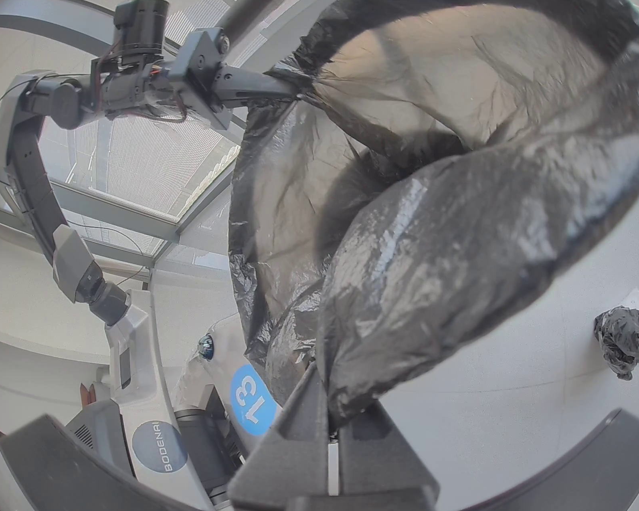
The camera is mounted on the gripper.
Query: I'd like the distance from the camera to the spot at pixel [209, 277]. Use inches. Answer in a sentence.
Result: From the viewpoint of this photo, the spot at pixel [209, 277] is 40.2 in away.
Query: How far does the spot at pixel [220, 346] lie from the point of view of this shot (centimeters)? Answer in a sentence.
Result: From where the picture was taken, the spot at pixel [220, 346] is about 31.7 cm away.
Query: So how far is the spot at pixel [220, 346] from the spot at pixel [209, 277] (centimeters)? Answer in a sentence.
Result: The distance separating the spot at pixel [220, 346] and the spot at pixel [209, 277] is roughly 81.5 cm.
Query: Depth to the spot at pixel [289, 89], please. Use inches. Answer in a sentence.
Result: The spot at pixel [289, 89] appears at a camera distance of 6.2 in.
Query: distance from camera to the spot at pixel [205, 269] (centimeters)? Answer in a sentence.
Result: In camera coordinates, the spot at pixel [205, 269] has a depth of 108.3 cm.
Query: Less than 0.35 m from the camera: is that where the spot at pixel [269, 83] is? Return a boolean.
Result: True
